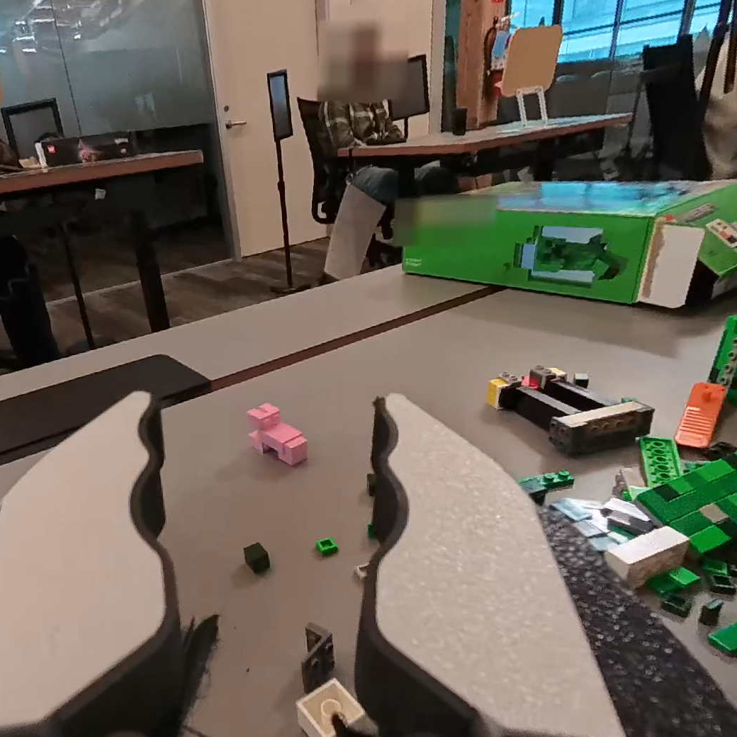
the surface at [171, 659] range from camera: 7 centimetres.
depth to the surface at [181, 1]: 365 centimetres.
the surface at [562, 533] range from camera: 9 centimetres.
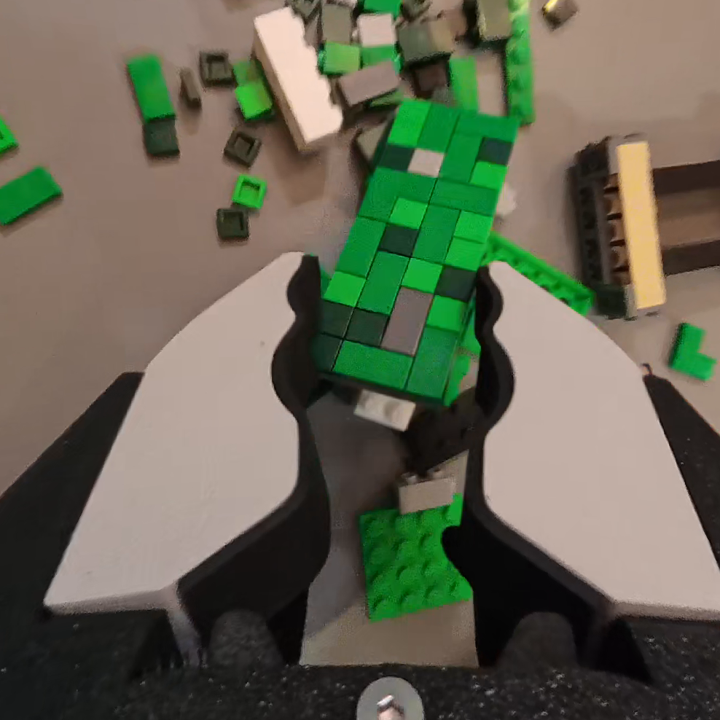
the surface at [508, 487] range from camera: 7 centimetres.
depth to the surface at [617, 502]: 7 centimetres.
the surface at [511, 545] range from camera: 7 centimetres.
